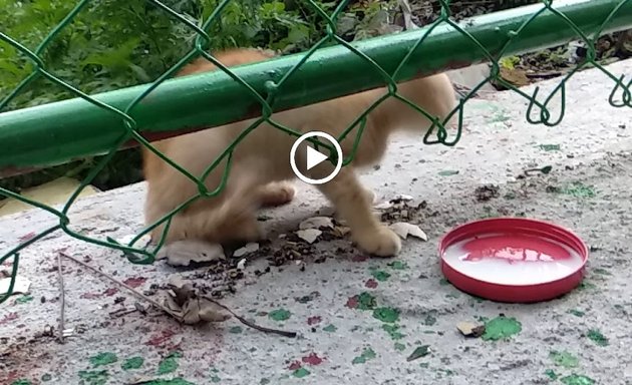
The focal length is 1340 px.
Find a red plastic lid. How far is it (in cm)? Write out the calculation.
Pixel: (513, 260)
Edges: (440, 256), (585, 263)
Size in the image = √((585 − 440)² + (263 − 256)²) = 145 px
True size ≈ 10.3 cm
Distance = focal length × true size ÷ size in the image = 1340 × 10.3 ÷ 145 = 95.2 cm
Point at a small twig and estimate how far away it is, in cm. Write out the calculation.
Pixel: (171, 312)
Edges: (58, 256), (295, 336)
Size in the image = √((295 − 58)² + (336 − 256)²) = 250 px
True size ≈ 16.3 cm
Distance = focal length × true size ÷ size in the image = 1340 × 16.3 ÷ 250 = 87.4 cm
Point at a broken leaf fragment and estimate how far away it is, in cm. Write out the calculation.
Pixel: (190, 253)
Edges: (155, 254), (223, 251)
Size in the image = √((223 − 155)² + (254 − 251)²) = 68 px
True size ≈ 4.9 cm
Distance = focal length × true size ÷ size in the image = 1340 × 4.9 ÷ 68 = 96.6 cm
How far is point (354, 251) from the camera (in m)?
0.994
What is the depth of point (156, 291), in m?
0.933
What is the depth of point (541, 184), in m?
1.077
